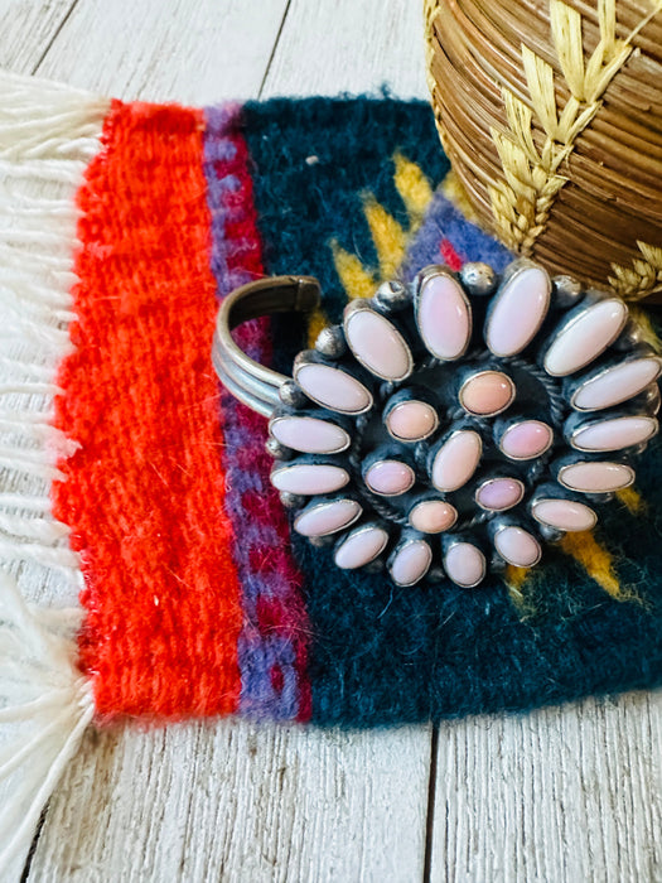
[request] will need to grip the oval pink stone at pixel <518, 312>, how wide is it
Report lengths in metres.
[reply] 0.007 m
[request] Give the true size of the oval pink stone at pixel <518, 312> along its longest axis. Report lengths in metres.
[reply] 0.013 m
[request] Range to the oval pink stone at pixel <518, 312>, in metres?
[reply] 0.170 m
